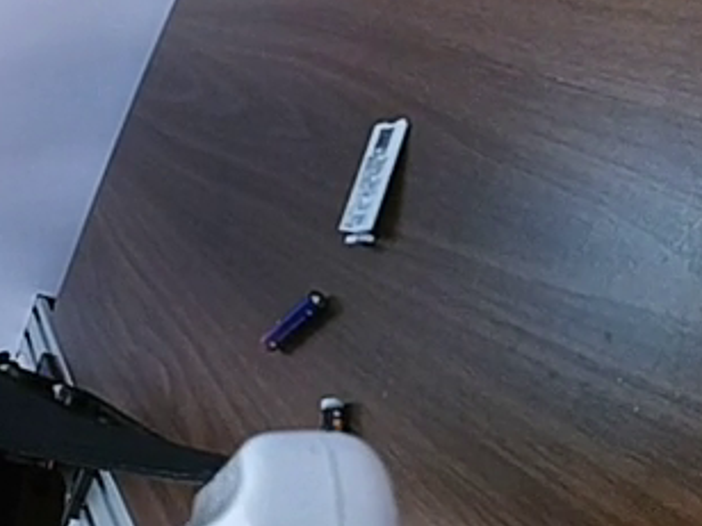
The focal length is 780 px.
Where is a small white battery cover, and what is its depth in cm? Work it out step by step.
Location: (374, 181)
Edge pixels: (352, 245), (390, 121)
Span in pixels = sqrt((390 - 352)^2 + (245 - 121)^2) = 130 px
Real span ≈ 6.2 cm
Depth = focal length * real span / span in pixels = 780 * 6.2 / 130 = 37.2 cm
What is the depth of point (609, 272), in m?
0.237
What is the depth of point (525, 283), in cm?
26.7
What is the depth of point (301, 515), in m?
0.076
